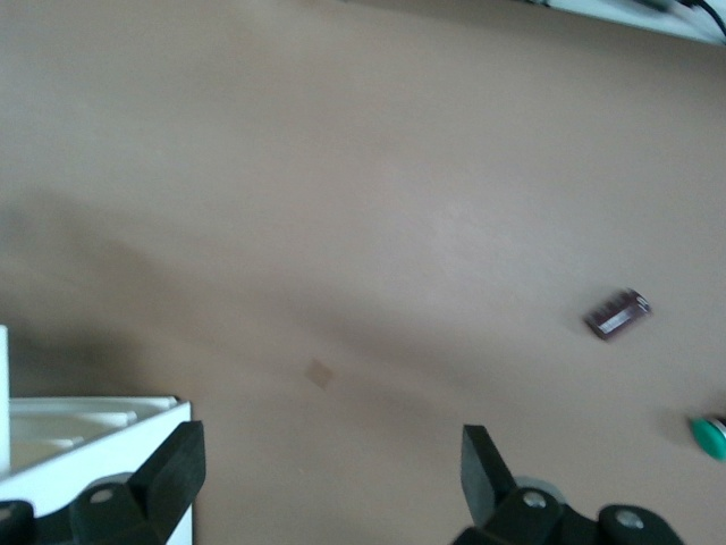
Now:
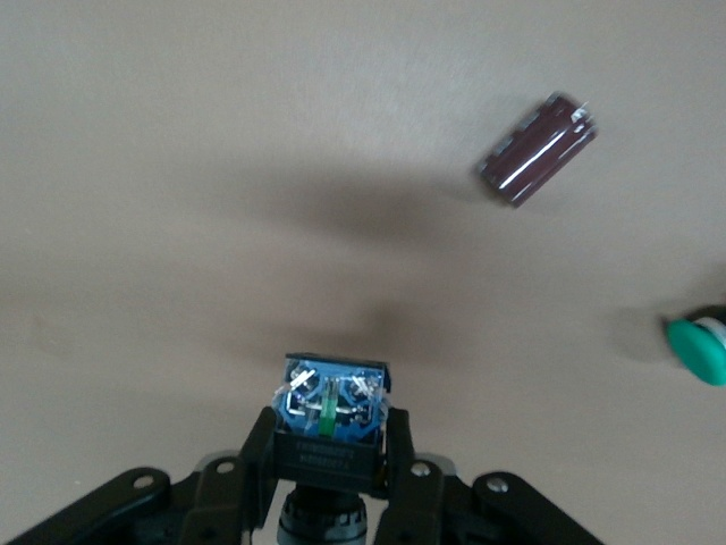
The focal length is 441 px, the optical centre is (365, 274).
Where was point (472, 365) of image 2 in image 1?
[572, 428]
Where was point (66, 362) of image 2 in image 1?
[325, 389]
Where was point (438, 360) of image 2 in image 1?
[552, 422]
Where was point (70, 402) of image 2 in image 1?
[319, 415]
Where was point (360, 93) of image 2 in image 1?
[528, 272]
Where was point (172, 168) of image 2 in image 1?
[422, 292]
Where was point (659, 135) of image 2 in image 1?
[683, 316]
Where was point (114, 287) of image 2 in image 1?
[369, 350]
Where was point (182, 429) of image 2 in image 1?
[384, 444]
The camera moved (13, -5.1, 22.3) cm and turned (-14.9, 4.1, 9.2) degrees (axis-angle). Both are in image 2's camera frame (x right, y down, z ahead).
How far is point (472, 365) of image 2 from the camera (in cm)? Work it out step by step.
In image 1: (572, 428)
Lens distortion: small
Without the rotation = (572, 428) rotated by (14.9, -4.1, -9.2) degrees = (538, 276)
Shift in y = 276 - 365 = -89 px
Pixels from centre = 276 - 274 = 2 px
Depth = (focal length * move down - pixels from centre * move ahead) / shift = (441 * (-5.1) - 2 * 22.3) / (-89) = (-2249.1 - 44.6) / (-89) = -2293.7 / (-89) = 25.8 cm
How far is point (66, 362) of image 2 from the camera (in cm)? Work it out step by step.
In image 1: (325, 389)
Lens distortion: small
Without the rotation = (325, 389) rotated by (14.9, -4.1, -9.2) degrees = (304, 280)
Shift in x = 304 - 66 = 238 px
Pixels from centre = 304 - 365 = -61 px
Depth = (focal length * move right - pixels from centre * move ahead) / shift = (441 * 13 - (-61) * 22.3) / 238 = (5733 - (-1360.3)) / 238 = 7093.3 / 238 = 29.8 cm
